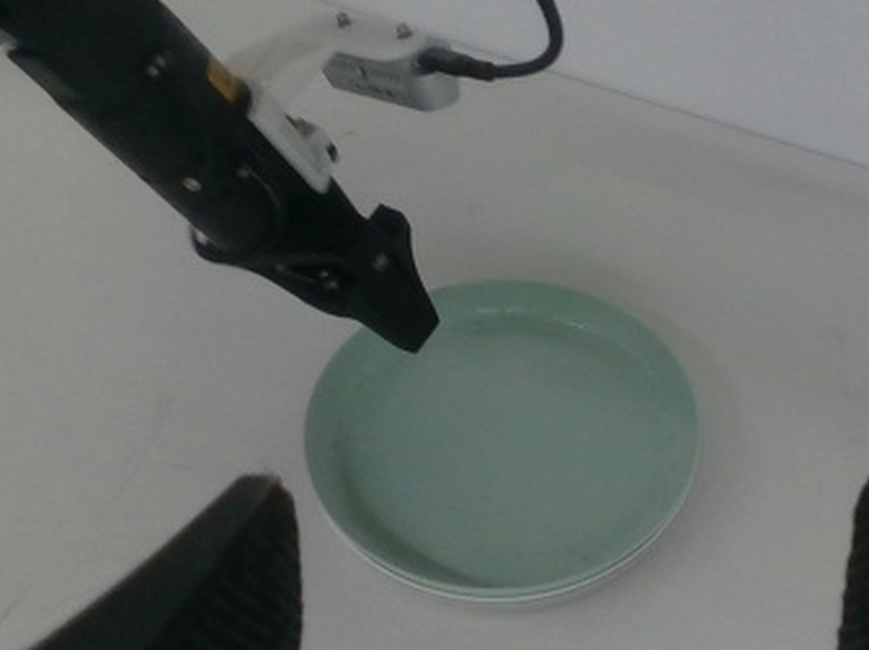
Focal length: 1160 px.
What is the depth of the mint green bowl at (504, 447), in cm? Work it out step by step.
True size: about 17.9 cm
Edge pixels: (341, 527), (671, 357)
Size in the image = sqrt((671 - 341)^2 + (527 - 357)^2) = 371 px
Distance from the camera = focal length * true size / size in the image = 1160 * 17.9 / 371 = 56.0 cm
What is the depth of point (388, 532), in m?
0.524
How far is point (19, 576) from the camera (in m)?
0.529
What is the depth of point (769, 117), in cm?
71.3
